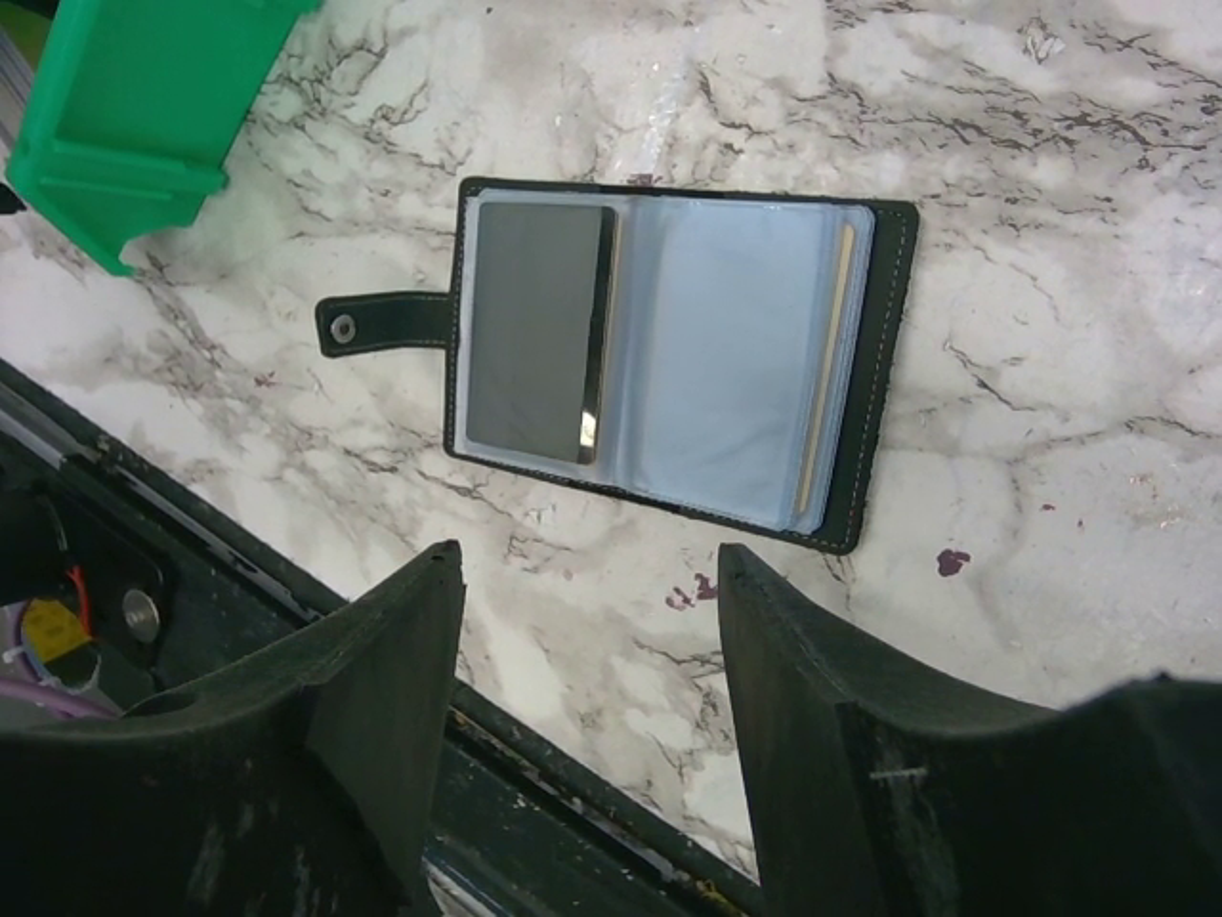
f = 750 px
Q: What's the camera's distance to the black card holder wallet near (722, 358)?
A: 9.0 in
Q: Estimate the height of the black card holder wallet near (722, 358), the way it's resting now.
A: 1.3 in
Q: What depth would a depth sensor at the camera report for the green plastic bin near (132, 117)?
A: 11.0 in
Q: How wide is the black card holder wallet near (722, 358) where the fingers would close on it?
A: 4.0 in
